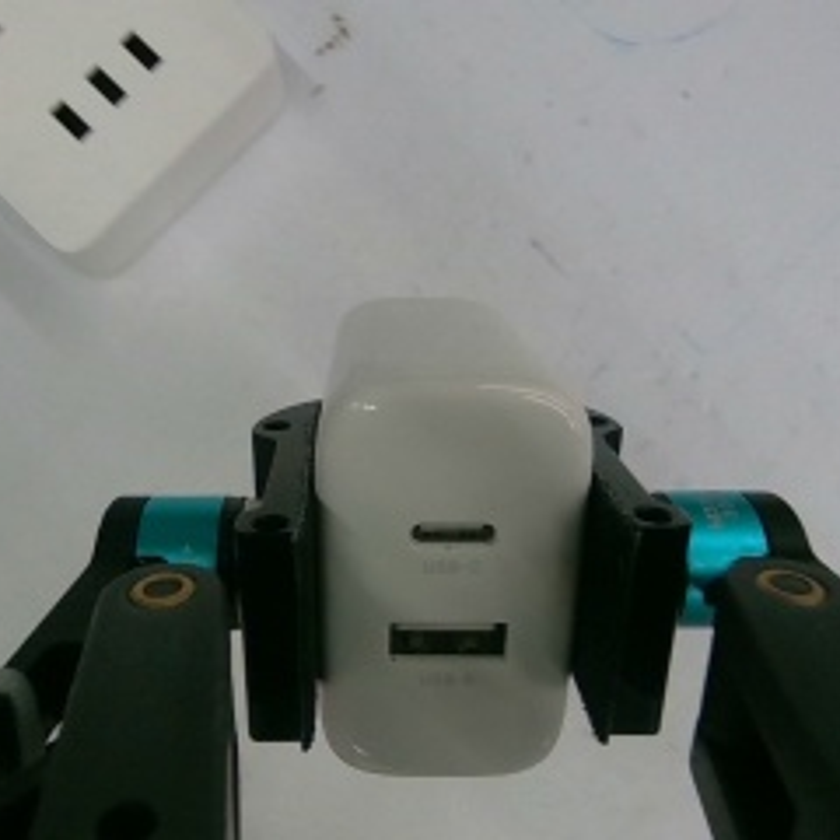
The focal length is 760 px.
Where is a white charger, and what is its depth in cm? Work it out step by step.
Location: (456, 432)
Edges: (323, 539), (579, 539)
Size in the image = 579 − 323 = 256 px
Actual size ≈ 2.9 cm
Distance from the camera = focal length × actual size ÷ size in the image = 760 × 2.9 ÷ 256 = 8.6 cm
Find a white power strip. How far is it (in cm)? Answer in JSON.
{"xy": [96, 99], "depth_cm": 21.3}
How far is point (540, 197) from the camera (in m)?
0.240
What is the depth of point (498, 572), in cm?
8.6
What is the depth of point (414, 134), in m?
0.241
